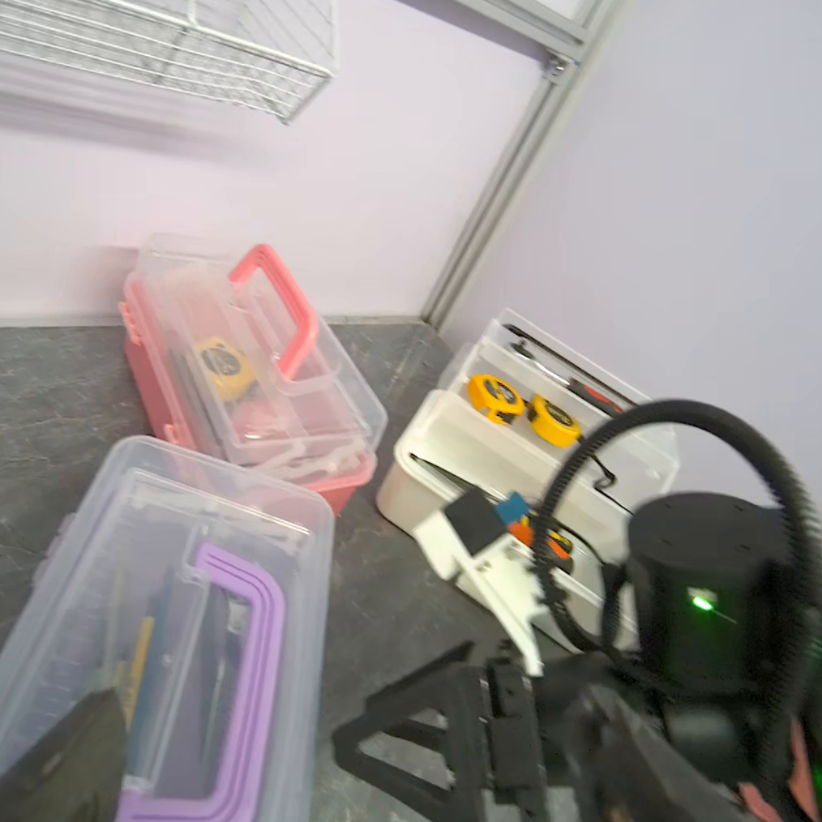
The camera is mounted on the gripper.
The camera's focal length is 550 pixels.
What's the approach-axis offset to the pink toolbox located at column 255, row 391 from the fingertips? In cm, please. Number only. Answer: 31.6
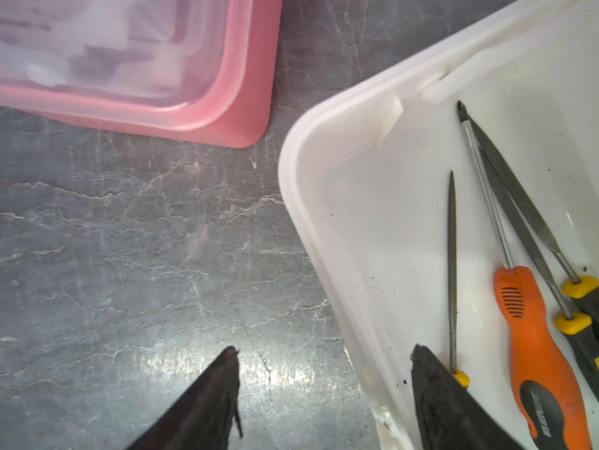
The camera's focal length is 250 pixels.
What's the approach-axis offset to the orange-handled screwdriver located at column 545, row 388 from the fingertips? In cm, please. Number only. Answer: 2.4
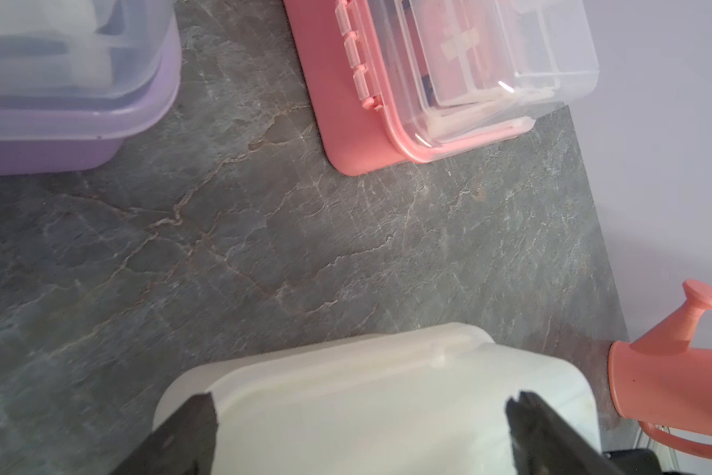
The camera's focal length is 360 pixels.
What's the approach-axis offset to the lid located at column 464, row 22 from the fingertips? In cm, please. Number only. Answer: 12.5
